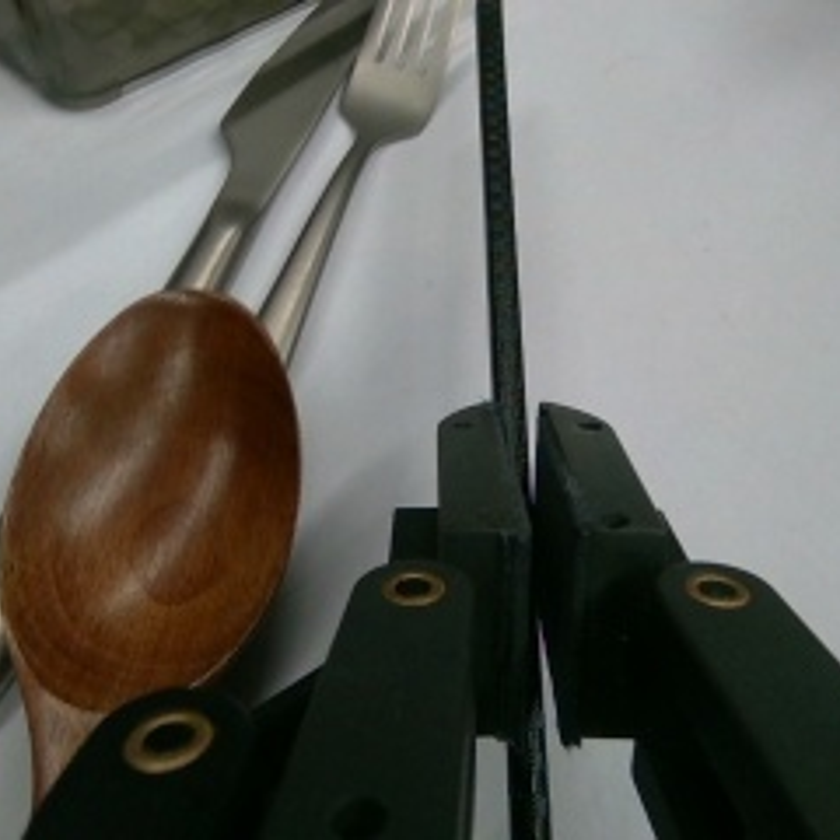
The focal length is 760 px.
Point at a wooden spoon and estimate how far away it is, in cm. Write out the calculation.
Location: (148, 516)
Opposite edges: (1, 547), (288, 547)
Size in pixels = 288 − 1 = 287 px
Real size ≈ 4.0 cm
Distance from the camera = focal length × real size / size in pixels = 760 × 4.0 / 287 = 10.6 cm
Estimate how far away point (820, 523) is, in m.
0.155
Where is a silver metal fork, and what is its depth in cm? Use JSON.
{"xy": [393, 92], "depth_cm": 20.0}
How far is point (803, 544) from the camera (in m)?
0.151
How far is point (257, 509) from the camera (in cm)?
11.8
